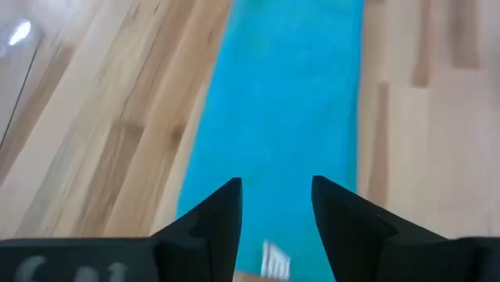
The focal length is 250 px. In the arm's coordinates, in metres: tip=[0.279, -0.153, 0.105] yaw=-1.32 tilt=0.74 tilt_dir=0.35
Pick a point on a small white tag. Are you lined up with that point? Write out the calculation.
Small white tag: at (273, 257)
Where the gripper would land, going straight down: (276, 216)
Gap right in the picture ≈ -0.003 m
Gap up in the picture ≈ -0.031 m
Picture right, in the arm's axes = (cos(yaw), sin(yaw)) = (cos(-1.32), sin(-1.32)) = (0.248, -0.969)
Picture up, in the arm's axes = (-sin(yaw), cos(yaw)) = (0.969, 0.248)
Move = gap right * picture right + gap up * picture up = -0.003 * (0.248, -0.969) + (-0.031) * (0.969, 0.248) = (-0.031, -0.005) m
Target = tip + move = (0.279, -0.153) + (-0.031, -0.005) = (0.248, -0.158) m
Length of the move = sqrt((-0.031)^2 + (-0.005)^2) = 0.031 m
Lined up (within 0.02 m)? 0.031 >= 0.02, so no
